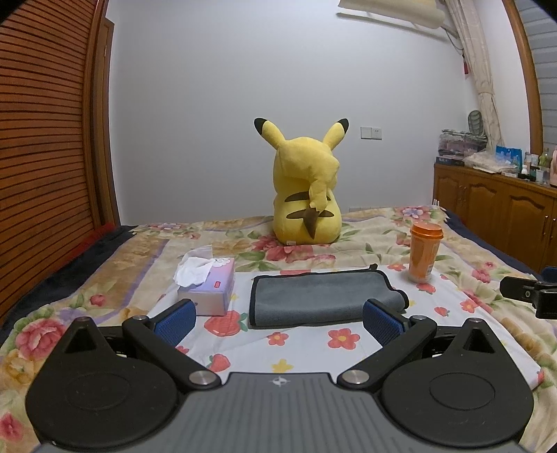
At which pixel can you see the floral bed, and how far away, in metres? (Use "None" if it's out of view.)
x=376, y=230, 0.95 meters
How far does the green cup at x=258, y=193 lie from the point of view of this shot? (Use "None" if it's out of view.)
None
